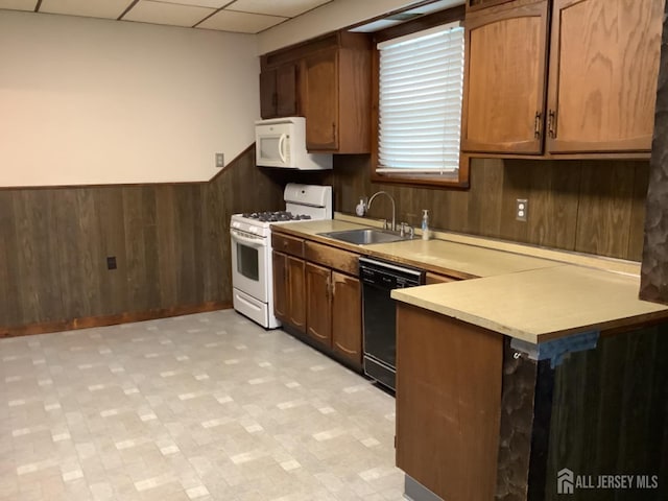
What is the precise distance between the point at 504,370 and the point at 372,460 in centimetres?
110

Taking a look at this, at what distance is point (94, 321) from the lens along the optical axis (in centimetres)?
488

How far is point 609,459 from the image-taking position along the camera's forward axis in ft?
6.77

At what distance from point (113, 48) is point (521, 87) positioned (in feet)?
11.3

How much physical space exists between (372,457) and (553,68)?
1947 mm

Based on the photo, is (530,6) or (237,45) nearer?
(530,6)

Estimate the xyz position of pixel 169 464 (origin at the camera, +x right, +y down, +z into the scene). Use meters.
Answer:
(-0.76, 1.00, 2.71)

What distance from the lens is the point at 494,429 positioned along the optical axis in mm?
1967

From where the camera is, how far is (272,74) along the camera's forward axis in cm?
510

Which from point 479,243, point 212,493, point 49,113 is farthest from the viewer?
point 49,113

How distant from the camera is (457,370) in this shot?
209cm

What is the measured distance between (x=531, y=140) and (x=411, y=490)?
63.7 inches

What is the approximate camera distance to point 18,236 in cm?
454

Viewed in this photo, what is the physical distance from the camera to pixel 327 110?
437cm

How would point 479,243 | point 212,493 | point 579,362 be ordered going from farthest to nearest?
point 479,243 → point 212,493 → point 579,362

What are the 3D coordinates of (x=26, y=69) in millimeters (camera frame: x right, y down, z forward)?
(-2325, -1370, 4426)

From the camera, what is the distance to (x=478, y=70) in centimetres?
290

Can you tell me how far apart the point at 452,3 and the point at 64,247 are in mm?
3441

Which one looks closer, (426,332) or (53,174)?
(426,332)

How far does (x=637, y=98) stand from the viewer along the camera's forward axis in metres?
2.21

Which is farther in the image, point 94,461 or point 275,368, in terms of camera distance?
point 275,368

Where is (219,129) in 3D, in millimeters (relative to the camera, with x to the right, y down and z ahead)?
(-1024, -1080, 5242)

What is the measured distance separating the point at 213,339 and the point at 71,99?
220 cm
